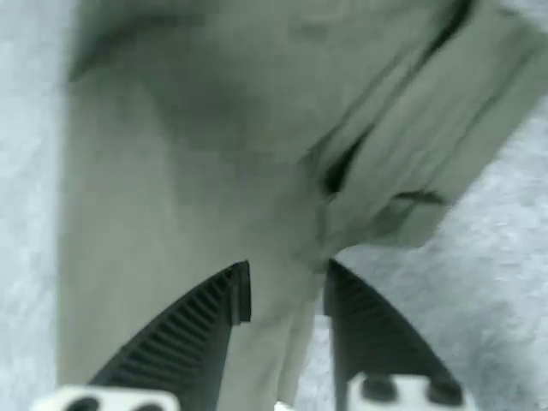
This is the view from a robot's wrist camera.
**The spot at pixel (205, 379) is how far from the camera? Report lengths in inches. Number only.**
3.4

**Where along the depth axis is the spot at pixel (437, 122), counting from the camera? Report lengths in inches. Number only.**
7.3

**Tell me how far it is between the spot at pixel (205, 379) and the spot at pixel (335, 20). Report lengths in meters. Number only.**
0.156

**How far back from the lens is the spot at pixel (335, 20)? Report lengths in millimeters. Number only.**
174

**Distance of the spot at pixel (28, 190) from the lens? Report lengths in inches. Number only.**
8.4

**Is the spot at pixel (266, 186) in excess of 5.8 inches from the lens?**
Yep

